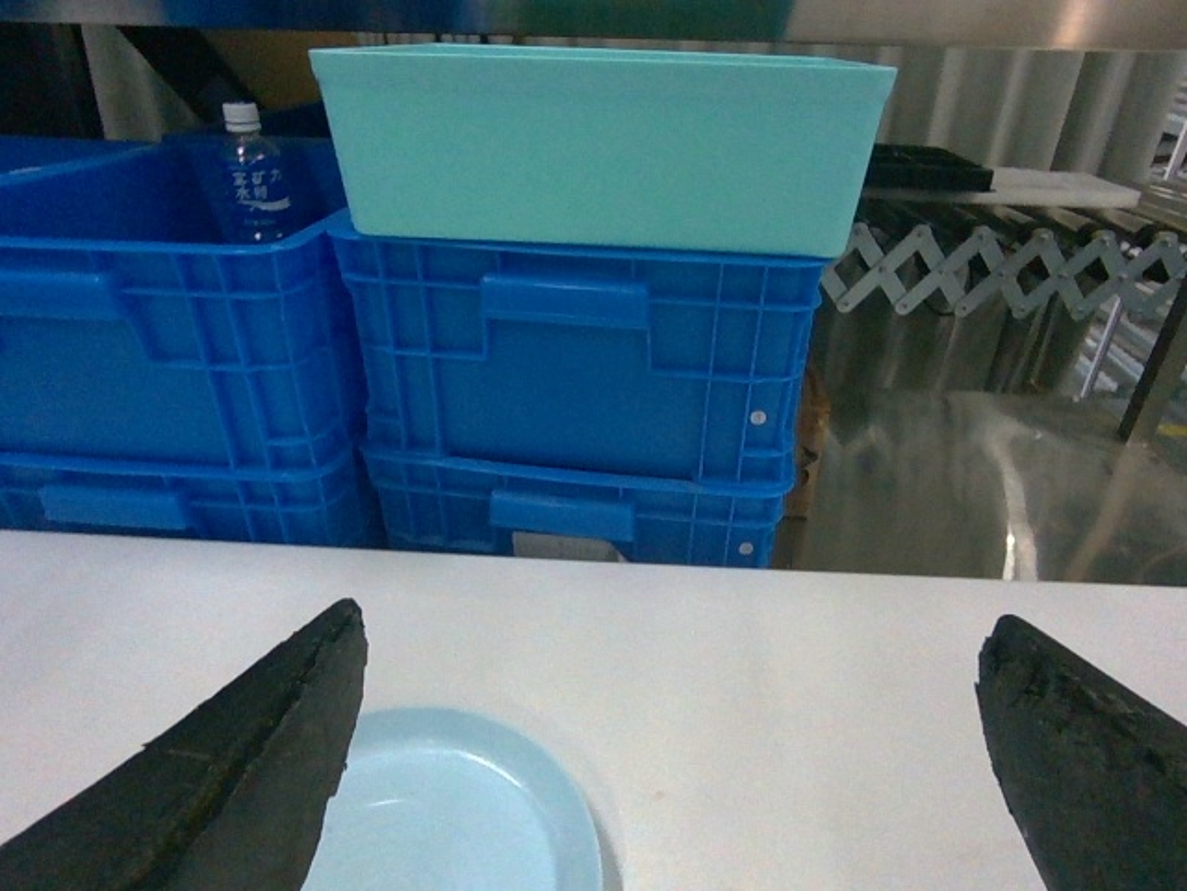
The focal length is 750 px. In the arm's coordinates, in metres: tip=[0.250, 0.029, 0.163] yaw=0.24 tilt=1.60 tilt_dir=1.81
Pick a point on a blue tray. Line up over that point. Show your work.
Blue tray: pixel (455, 817)
Going straight down, the gripper lands: below the picture
Error right in the picture ≈ -0.078 m
Error up in the picture ≈ 0.147 m
Picture right, in the arm's axes = (cos(yaw), sin(yaw)) = (cos(0.24), sin(0.24)) = (0.971, 0.238)
Picture up, in the arm's axes = (-sin(yaw), cos(yaw)) = (-0.238, 0.971)
Move = error right × picture right + error up × picture up = -0.078 × (0.971, 0.238) + 0.147 × (-0.238, 0.971) = (-0.111, 0.124) m
Target = tip + move = (0.250, 0.029) + (-0.111, 0.124) = (0.139, 0.153) m
Length of the move = √((-0.111)² + 0.124²) = 0.166 m
Already lined up (within 0.02 m)? 0.166 ≥ 0.02, so no
